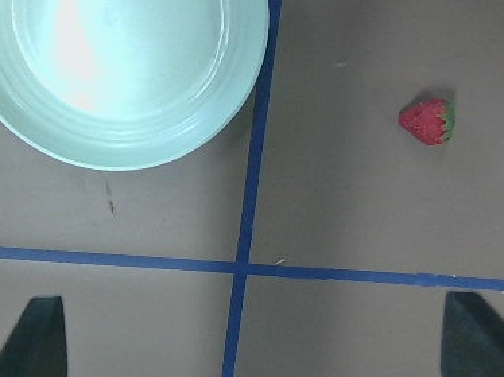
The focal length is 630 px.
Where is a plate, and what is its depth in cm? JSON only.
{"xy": [111, 2], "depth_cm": 41.2}
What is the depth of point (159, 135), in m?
0.434
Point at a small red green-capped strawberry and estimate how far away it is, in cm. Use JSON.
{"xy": [429, 119], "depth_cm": 42.2}
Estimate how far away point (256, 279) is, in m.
0.492
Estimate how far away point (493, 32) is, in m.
0.428
